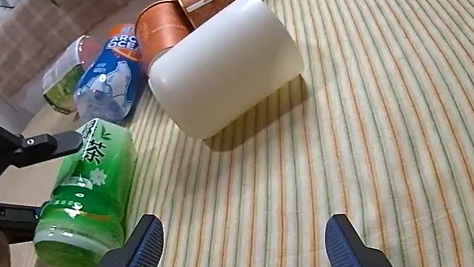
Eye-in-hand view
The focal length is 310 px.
Q1. The green tea bottle stays where it is. Does the white cup need to be moved left or right to reach it?
A1. left

Q2. Would the robot find the white cup too wide for its fingers, which open to 0.15 metres? True or false?
A2. false

Q3. For the green tea bottle to reach the white cup, which vertical direction in the image does it need to move?
A3. up

